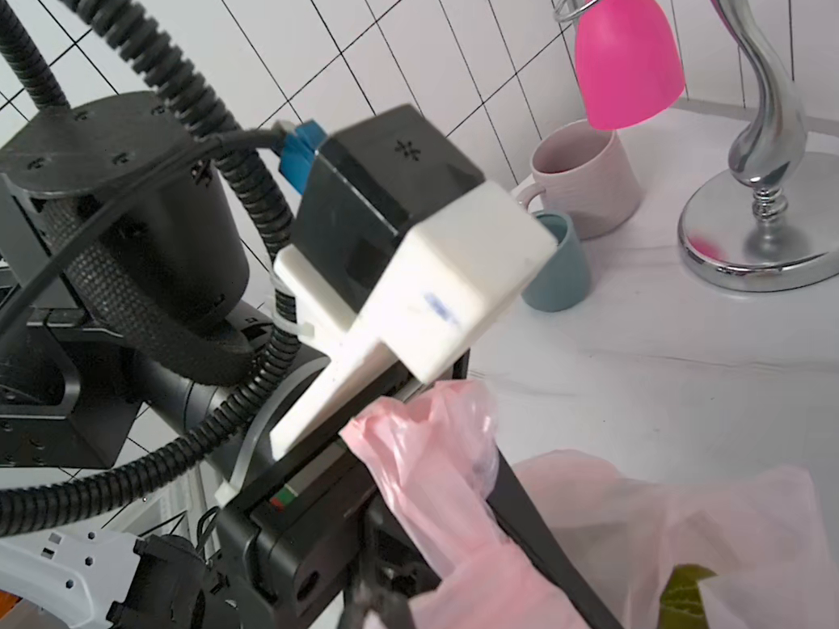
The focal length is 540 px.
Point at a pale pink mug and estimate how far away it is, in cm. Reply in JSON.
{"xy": [580, 166], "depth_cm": 60.8}
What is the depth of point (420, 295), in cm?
10.3
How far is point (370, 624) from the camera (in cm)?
8.6
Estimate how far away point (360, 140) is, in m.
0.10
